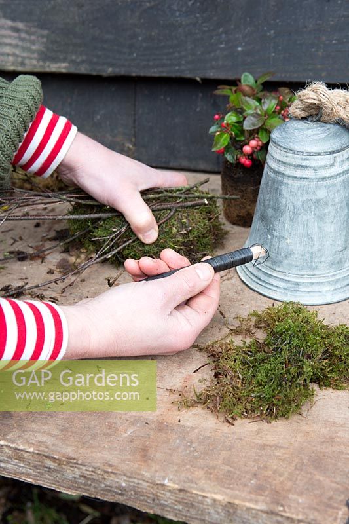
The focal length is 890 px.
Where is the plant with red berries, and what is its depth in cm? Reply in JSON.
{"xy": [249, 119], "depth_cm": 109.1}
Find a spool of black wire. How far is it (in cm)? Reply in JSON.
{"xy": [224, 260], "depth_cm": 98.1}
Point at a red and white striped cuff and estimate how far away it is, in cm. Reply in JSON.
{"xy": [44, 143], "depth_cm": 110.5}
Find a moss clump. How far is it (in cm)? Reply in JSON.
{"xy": [172, 231], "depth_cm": 107.5}
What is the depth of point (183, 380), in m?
0.930
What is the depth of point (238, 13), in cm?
122.4
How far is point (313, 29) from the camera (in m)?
1.197
